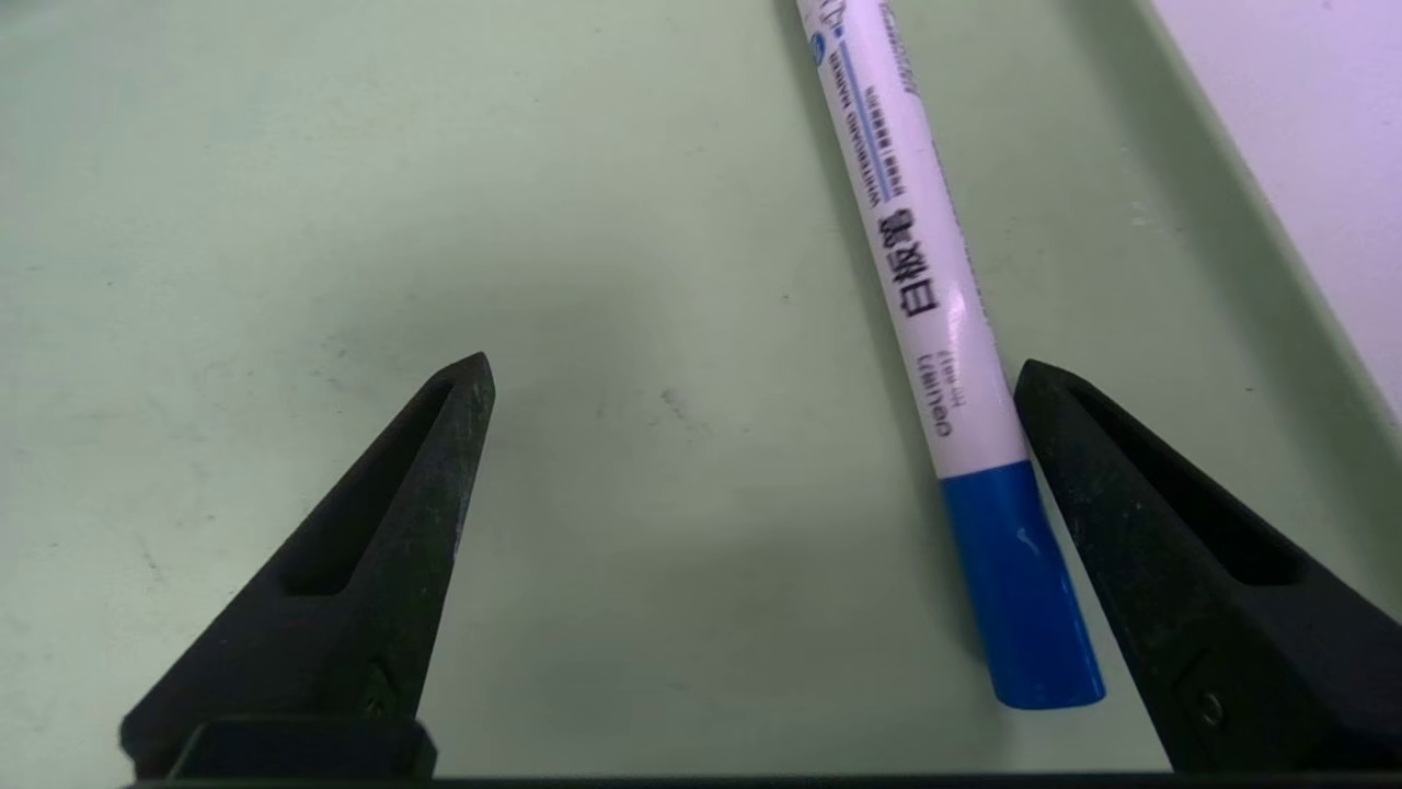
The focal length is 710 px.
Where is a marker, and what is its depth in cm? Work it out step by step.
Position in the image: (1038, 653)
Edge pixels: (906, 362), (992, 338)
Size in pixels = √((992 - 906)² + (362 - 338)²) = 89 px
Real size ≈ 1.5 cm
Depth = focal length · real size / size in pixels = 710 · 1.5 / 89 = 12.0 cm
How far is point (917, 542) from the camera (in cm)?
12.8
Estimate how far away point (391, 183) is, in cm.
14.9
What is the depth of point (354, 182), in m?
0.150
